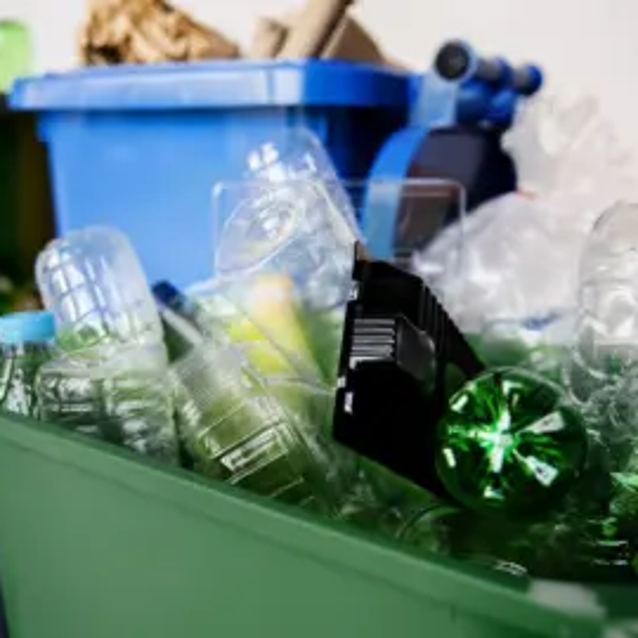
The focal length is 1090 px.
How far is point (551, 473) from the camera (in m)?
0.67
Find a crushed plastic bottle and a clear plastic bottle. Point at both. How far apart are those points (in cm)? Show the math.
Crushed plastic bottle: pixel (294, 235), depth ≈ 92.0 cm
Clear plastic bottle: pixel (105, 346), depth ≈ 86.2 cm
Offset across the image ≈ 17.7 cm
Depth offset = 92.0 − 86.2 = 5.8 cm
Straight-line distance = √(offset across the image² + depth offset²) = √(17.7² + 5.8²) = 18.6 cm
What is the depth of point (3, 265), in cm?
164.4
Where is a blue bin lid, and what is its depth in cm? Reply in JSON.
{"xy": [213, 88], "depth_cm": 112.7}
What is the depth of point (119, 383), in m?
0.83
